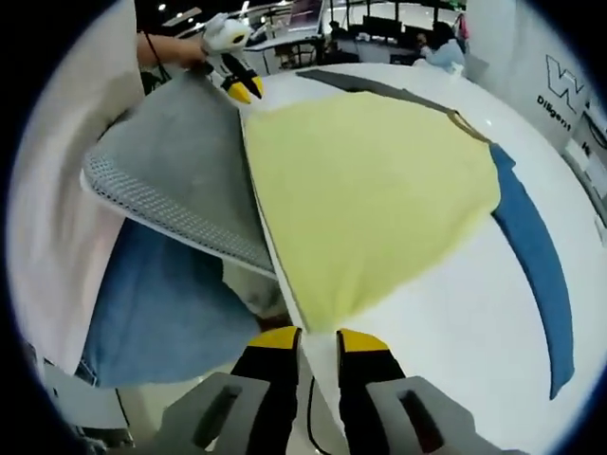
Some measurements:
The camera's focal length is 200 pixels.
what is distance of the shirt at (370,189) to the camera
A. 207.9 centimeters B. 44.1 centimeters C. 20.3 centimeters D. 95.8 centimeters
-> C.
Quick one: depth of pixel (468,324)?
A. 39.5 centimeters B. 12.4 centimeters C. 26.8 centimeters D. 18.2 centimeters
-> B.
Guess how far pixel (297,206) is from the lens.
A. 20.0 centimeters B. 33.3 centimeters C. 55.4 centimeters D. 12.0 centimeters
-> A.
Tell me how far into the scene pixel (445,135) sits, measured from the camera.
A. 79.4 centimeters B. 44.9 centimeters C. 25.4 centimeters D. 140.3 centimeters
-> C.
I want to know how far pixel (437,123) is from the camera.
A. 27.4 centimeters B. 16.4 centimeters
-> A.
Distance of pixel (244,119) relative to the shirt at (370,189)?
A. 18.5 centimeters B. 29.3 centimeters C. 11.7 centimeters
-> B.
